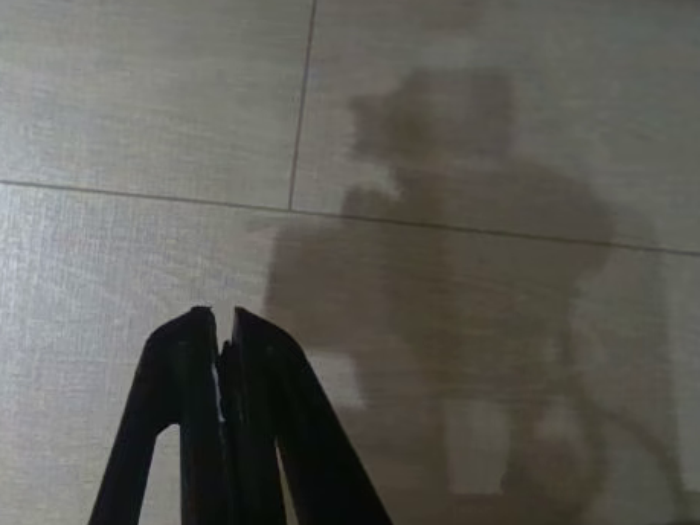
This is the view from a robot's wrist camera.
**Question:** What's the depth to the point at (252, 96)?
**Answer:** Along the camera's viewing axis, the point at (252, 96) is 19.6 in out.

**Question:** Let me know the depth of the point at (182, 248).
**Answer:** The camera sees the point at (182, 248) at a depth of 19.5 in.

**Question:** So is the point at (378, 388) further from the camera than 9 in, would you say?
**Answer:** Yes.

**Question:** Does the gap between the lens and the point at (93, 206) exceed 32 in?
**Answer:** No.

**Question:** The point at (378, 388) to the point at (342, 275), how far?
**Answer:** The vector from the point at (378, 388) to the point at (342, 275) has a length of 2.4 in.

